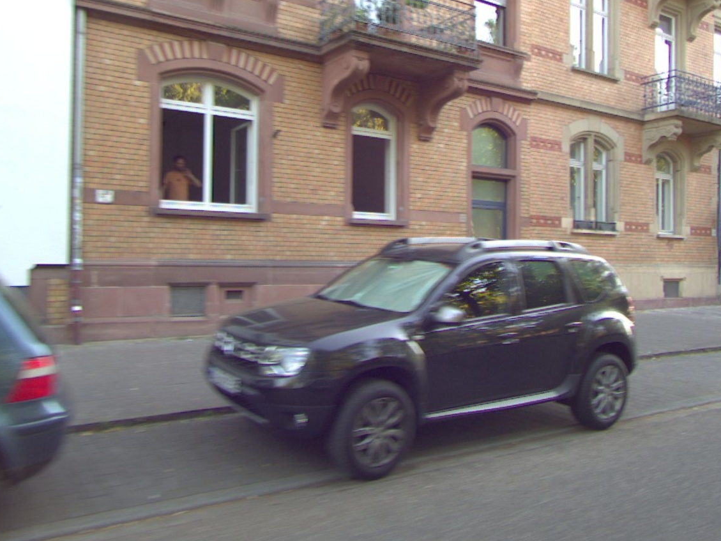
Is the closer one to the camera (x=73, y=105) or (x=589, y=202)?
(x=73, y=105)

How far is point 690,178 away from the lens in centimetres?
1799

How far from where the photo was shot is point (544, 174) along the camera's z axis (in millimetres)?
14423

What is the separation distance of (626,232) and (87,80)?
13170 mm

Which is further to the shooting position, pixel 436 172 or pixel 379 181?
pixel 379 181

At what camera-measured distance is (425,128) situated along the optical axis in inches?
480

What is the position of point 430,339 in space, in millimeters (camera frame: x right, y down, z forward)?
(532, 506, 4925)

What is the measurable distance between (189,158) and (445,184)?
681 centimetres

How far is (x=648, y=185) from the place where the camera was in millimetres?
16797

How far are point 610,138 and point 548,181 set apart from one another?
8.48ft

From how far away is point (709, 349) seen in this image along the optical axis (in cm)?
1053

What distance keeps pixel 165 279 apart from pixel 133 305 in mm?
608

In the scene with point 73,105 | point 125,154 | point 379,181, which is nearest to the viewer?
point 73,105

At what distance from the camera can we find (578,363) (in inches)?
234

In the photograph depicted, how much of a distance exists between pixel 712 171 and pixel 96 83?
16.7 m

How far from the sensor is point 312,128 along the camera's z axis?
10.8m

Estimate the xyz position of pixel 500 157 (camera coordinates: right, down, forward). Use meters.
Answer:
(3.02, -2.37, 13.91)

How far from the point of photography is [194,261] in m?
9.49

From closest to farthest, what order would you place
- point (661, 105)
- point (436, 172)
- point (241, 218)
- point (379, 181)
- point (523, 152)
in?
point (241, 218)
point (436, 172)
point (523, 152)
point (379, 181)
point (661, 105)

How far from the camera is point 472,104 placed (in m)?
13.0

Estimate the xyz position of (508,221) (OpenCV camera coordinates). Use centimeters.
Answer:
(316, -103, 1387)

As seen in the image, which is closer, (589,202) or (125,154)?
(125,154)

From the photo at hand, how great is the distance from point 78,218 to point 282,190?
11.0 ft
